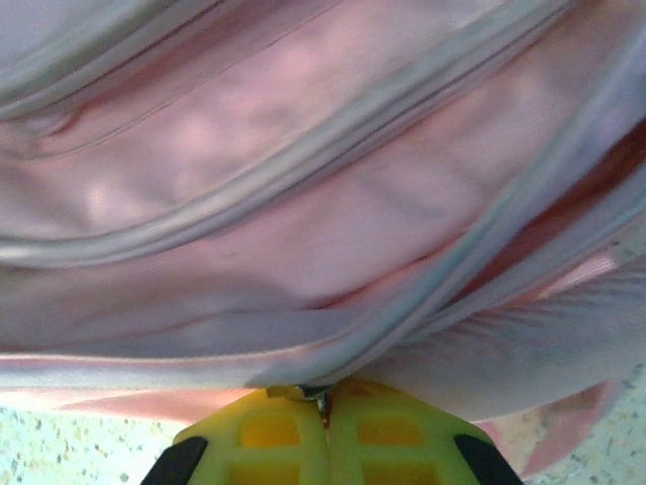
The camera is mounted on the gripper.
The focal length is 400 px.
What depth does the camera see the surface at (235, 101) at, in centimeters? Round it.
About 12 centimeters from the camera.
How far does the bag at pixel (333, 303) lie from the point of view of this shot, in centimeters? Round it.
Roughly 9 centimeters.
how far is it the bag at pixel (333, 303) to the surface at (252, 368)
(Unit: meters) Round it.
It's about 0.02 meters.
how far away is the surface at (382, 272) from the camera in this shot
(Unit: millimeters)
91 millimeters from the camera.
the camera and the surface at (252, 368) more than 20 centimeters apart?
No
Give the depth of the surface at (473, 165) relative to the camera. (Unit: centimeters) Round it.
Estimated at 9 centimeters.
